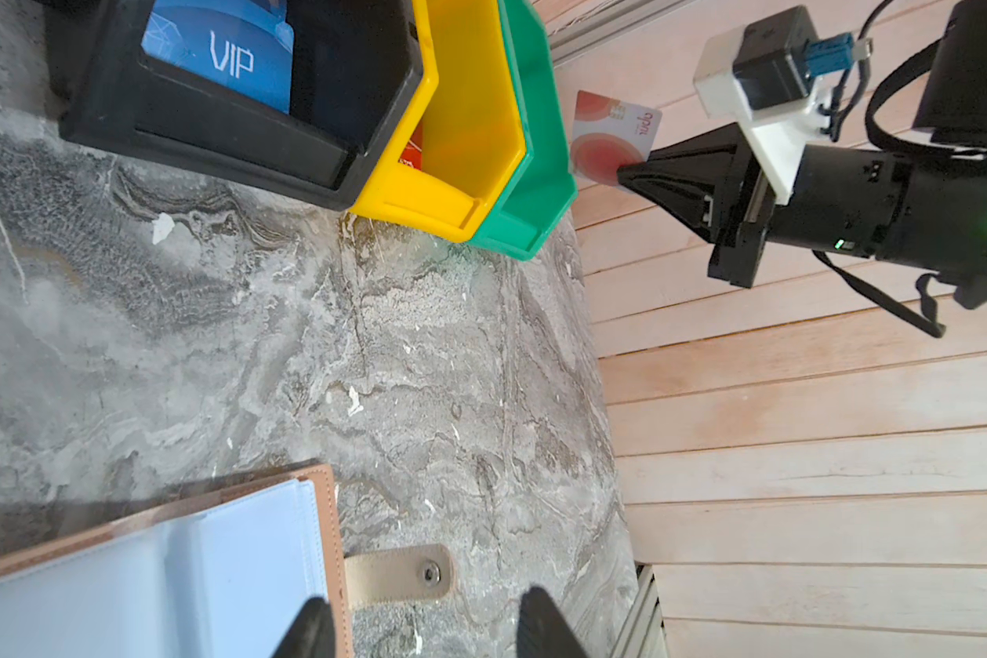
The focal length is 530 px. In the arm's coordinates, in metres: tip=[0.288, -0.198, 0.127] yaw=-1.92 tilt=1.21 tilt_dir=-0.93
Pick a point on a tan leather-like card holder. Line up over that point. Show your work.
Tan leather-like card holder: pixel (96, 632)
Where the gripper would land: (121, 614)
Error right in the picture ≈ -0.006 m
Error up in the picture ≈ -0.003 m
Picture right, in the arm's axes = (cos(yaw), sin(yaw)) = (cos(-1.92), sin(-1.92)) = (-0.342, -0.940)
Picture up, in the arm's axes = (-sin(yaw), cos(yaw)) = (0.940, -0.342)
Move = error right · picture right + error up · picture up = -0.006 · (-0.342, -0.940) + (-0.003) · (0.940, -0.342) = (-0.001, 0.007) m
New position = tip + move = (0.288, -0.198) + (-0.001, 0.007) = (0.287, -0.191) m
Length of the move = √((-0.001)² + 0.007²) = 0.007 m
Lined up already (within 0.02 m)? 0.007 < 0.02, so yes
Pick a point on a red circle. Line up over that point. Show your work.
Red circle: pixel (601, 158)
Where the gripper would land: (121, 614)
Error right in the picture ≈ 0.230 m
Error up in the picture ≈ 0.263 m
Picture right, in the arm's axes = (cos(yaw), sin(yaw)) = (cos(-1.92), sin(-1.92)) = (-0.342, -0.940)
Picture up, in the arm's axes = (-sin(yaw), cos(yaw)) = (0.940, -0.342)
Move = error right · picture right + error up · picture up = 0.230 · (-0.342, -0.940) + 0.263 · (0.940, -0.342) = (0.169, -0.306) m
New position = tip + move = (0.288, -0.198) + (0.169, -0.306) = (0.457, -0.504) m
Length of the move = √(0.169² + (-0.306)²) = 0.350 m
Lined up already (within 0.02 m)? 0.350 ≥ 0.02, so no
